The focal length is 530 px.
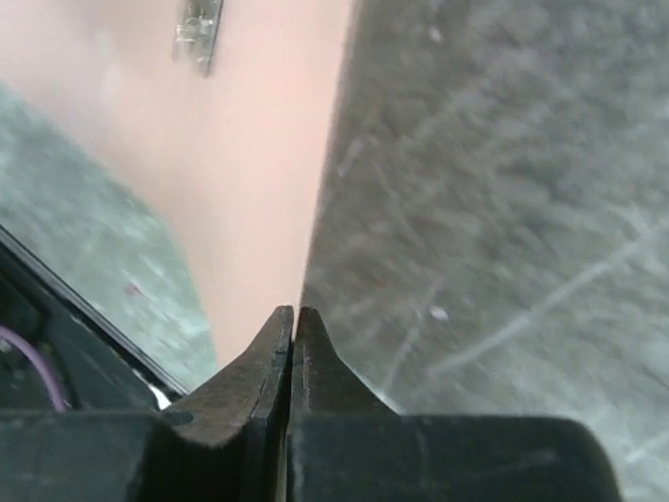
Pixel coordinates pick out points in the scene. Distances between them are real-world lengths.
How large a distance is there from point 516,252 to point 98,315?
10.94 inches

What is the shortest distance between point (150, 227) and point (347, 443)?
13.25 inches

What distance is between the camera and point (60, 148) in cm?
37.6

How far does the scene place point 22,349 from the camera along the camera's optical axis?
1.225 ft

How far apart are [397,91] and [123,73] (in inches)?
7.54

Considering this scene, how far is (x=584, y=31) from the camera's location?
0.810 ft

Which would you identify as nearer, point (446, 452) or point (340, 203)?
point (446, 452)

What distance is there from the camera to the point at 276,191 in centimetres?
31.0

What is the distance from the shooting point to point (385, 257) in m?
0.285

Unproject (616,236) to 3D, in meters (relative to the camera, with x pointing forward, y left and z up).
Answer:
(0.243, -0.127, 0.007)

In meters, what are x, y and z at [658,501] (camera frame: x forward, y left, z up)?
(0.239, -0.144, -0.111)

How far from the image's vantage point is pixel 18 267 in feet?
1.286

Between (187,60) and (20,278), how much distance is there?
0.209 metres

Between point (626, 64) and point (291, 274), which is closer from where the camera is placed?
point (626, 64)

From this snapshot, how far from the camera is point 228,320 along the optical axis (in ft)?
1.064

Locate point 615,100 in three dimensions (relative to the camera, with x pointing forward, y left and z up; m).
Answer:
(0.243, -0.126, 0.068)

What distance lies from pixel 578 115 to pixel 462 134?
0.053 metres

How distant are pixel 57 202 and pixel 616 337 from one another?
1.191 ft

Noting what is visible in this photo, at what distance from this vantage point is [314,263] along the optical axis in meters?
0.301

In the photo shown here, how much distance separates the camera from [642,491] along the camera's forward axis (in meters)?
0.241

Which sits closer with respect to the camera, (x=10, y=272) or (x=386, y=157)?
(x=386, y=157)

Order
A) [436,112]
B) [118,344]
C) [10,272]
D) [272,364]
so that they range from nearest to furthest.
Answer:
[272,364], [436,112], [118,344], [10,272]

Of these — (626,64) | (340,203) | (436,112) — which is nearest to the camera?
(626,64)
